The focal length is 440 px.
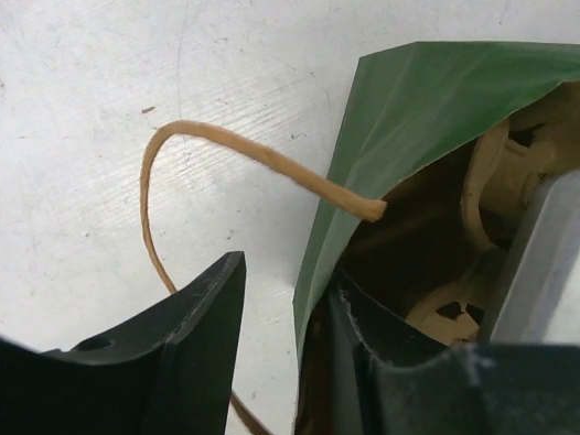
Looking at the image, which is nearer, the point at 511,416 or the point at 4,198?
the point at 511,416

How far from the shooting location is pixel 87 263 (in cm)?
39.2

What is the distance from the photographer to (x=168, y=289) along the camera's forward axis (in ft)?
1.304

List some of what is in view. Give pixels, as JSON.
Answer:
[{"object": "green bag wall", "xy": [419, 111]}]

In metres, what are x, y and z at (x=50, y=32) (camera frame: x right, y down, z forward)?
(-0.203, -0.157, 0.365)

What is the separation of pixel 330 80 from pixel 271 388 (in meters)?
0.291

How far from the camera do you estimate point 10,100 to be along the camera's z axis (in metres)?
0.371

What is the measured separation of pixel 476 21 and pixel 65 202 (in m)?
0.399

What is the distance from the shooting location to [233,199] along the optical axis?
39.0cm

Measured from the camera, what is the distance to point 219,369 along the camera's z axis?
0.360ft

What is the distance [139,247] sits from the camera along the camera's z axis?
39.2 cm

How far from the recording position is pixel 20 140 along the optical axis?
0.375 meters

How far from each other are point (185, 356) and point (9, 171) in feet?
1.253

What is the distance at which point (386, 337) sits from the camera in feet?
0.265

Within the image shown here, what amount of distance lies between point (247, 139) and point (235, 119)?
21 mm

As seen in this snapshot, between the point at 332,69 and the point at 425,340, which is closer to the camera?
the point at 425,340

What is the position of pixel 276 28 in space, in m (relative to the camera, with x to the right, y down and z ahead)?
(-0.012, -0.164, 0.374)

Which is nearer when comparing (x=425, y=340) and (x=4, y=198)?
(x=425, y=340)
